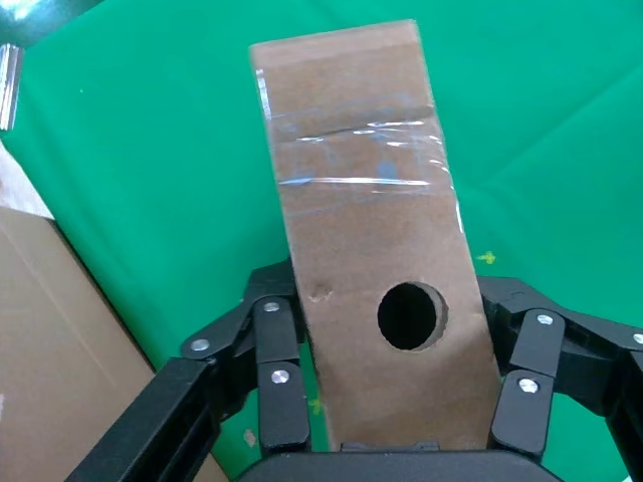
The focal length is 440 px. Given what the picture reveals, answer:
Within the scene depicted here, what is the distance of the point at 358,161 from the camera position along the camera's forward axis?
131mm

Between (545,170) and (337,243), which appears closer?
(337,243)

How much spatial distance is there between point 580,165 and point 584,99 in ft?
0.193

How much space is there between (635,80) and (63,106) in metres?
0.494

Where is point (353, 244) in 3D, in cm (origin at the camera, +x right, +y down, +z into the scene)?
(0.9, 0.1, 12.9)

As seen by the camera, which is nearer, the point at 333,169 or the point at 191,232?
the point at 333,169

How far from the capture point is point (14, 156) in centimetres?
36.1

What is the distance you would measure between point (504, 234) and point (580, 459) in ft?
0.670

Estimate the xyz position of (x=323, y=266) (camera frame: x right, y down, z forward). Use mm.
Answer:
(1, 8, 128)

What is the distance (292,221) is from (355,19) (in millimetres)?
311

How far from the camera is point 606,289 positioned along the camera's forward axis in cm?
37.1

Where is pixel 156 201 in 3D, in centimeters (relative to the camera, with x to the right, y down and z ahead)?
(-13.5, -3.2, 36.1)

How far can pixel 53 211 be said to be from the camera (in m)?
0.358

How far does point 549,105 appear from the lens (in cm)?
37.8

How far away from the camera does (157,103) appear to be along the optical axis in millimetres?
364

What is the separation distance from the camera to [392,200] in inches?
5.11

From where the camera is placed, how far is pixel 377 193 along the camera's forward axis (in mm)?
130

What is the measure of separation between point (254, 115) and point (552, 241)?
0.908 ft

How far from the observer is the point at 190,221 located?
36.1 cm

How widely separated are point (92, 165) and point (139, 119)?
0.052m

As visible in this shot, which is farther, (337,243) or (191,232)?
(191,232)
